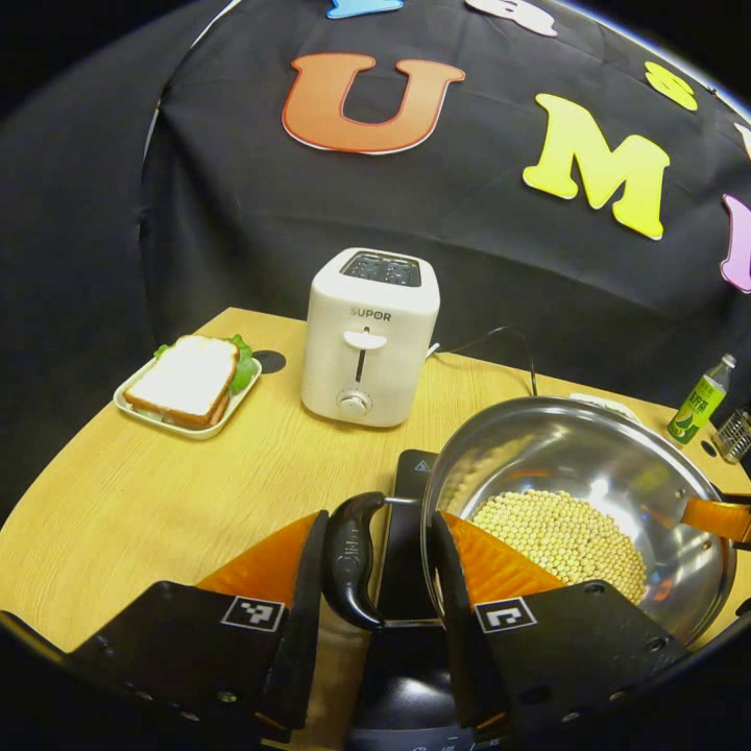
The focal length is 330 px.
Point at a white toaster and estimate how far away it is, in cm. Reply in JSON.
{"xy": [376, 285], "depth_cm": 27.6}
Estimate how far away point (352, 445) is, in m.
0.31
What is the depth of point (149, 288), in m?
0.46
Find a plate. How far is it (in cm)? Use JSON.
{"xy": [204, 434], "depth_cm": 25.7}
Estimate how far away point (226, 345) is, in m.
0.33
